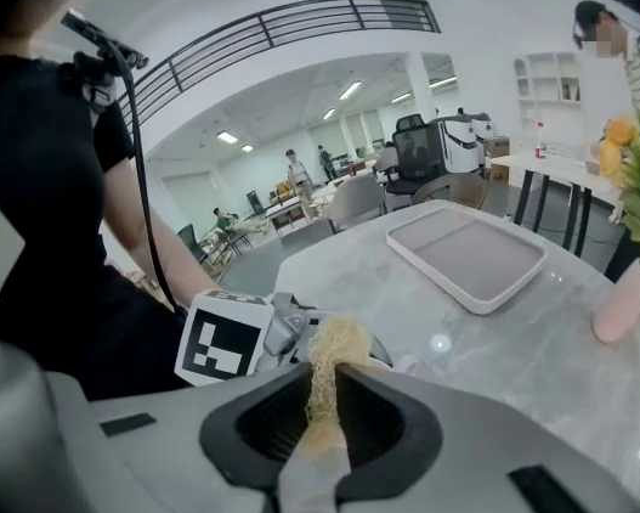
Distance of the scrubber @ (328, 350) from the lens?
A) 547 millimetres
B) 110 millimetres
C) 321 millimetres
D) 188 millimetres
B
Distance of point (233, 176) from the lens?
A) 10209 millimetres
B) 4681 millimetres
B
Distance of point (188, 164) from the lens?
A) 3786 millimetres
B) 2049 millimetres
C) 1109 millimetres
A
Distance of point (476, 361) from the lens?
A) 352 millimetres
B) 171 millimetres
B
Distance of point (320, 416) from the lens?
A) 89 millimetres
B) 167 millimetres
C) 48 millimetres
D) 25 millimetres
A
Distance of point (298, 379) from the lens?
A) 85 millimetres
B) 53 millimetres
A
